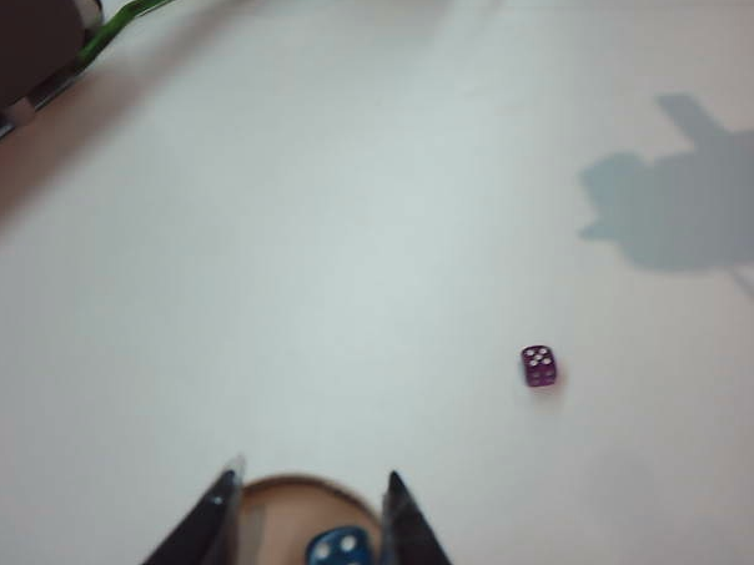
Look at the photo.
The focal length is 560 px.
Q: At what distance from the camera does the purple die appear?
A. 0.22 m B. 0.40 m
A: A
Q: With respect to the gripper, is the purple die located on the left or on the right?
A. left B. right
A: B
